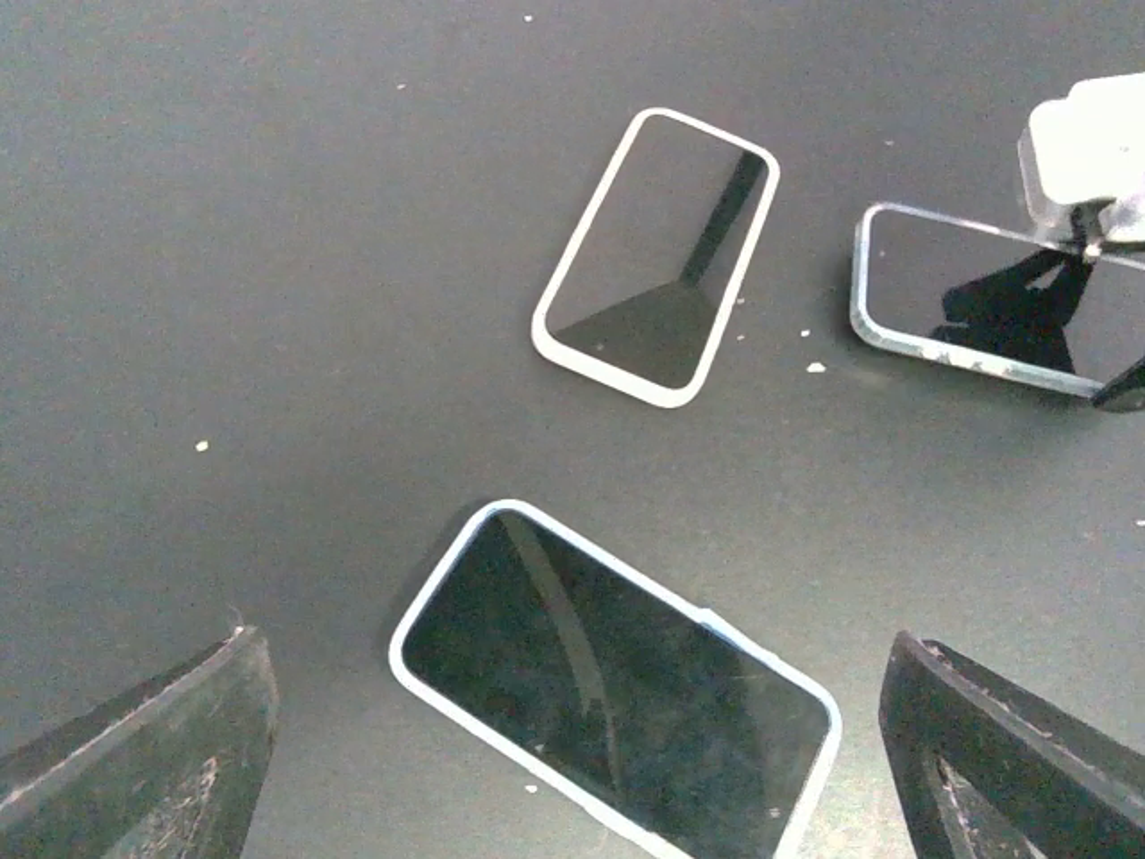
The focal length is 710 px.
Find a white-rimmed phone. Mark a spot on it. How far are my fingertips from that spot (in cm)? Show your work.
Where the fingertips would meet: at (579, 678), depth ≈ 9.6 cm
White-rimmed phone: at (614, 688), depth ≈ 24.5 cm
Ahead = object depth - fingertip depth = 24.5 - 9.6 = 14.9 cm
Right of the fingertips ≈ 1.3 cm
Down from the fingertips ≈ 5.5 cm
Distance = √(ahead² + right² + down²) = √(14.9² + 1.3² + 5.5²) = 15.9 cm
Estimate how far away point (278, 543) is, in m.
0.257
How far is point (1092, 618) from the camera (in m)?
0.289
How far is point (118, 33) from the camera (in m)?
0.336
